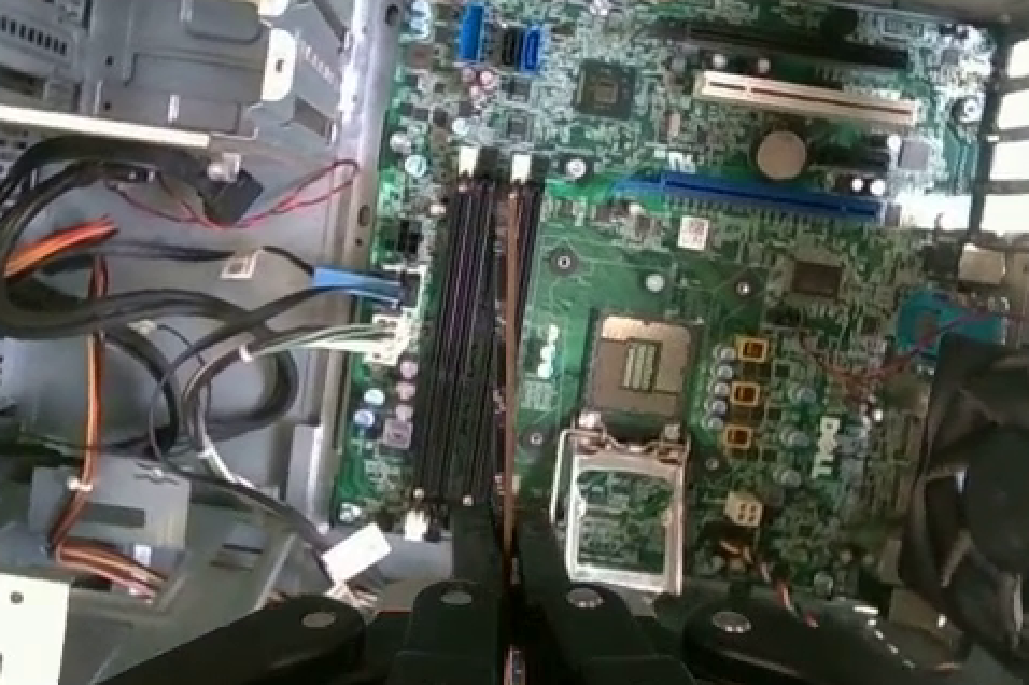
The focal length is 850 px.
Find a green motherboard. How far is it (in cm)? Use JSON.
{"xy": [750, 162], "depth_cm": 34.7}
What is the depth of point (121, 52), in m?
0.360
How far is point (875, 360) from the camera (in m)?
0.353
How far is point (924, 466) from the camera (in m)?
0.301
